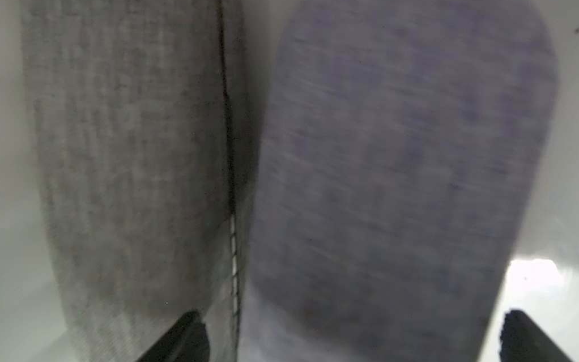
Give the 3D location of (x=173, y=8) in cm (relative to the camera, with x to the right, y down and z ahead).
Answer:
(-2.7, -3.9, 9.3)

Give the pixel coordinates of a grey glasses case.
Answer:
(124, 122)

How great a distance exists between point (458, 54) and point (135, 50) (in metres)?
0.076

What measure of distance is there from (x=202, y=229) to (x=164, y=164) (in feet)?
0.066

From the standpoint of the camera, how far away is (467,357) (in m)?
0.086

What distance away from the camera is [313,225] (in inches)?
3.60

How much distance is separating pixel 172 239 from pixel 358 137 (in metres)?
0.060

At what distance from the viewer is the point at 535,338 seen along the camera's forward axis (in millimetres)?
79

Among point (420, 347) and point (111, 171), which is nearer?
point (420, 347)

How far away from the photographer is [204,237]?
0.115m

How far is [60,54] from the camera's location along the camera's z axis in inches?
4.14

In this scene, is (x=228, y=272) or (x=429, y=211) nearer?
(x=429, y=211)

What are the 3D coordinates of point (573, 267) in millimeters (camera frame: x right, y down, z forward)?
(86, 24, 106)

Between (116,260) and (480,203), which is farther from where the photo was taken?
(116,260)

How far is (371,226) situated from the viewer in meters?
0.086

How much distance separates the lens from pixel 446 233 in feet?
0.260

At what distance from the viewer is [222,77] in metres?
0.105

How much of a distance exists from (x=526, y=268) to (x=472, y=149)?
0.204 ft
